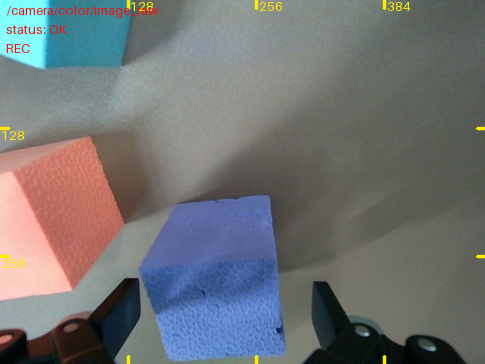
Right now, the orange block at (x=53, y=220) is 9 cm from the gripper tips.
